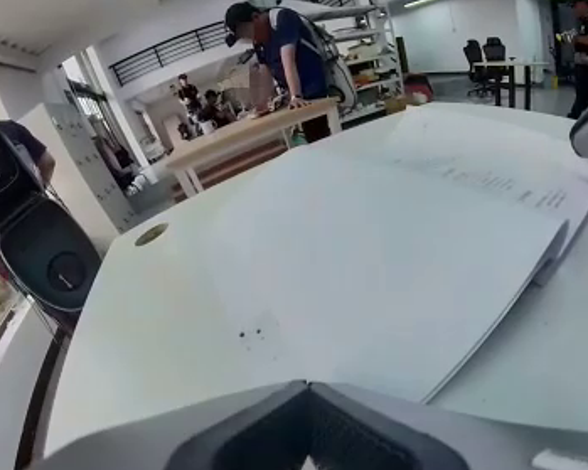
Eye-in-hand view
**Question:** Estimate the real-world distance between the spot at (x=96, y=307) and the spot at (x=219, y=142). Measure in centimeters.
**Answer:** 117.7 cm

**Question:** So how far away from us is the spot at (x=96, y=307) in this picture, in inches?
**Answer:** 9.1 in

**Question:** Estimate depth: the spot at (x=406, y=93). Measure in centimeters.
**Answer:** 396.3 cm

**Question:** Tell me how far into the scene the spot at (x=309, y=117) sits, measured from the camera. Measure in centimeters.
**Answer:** 137.5 cm

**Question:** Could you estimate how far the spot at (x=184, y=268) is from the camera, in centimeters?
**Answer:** 23.1 cm

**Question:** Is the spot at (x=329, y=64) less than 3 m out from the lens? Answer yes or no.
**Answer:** yes

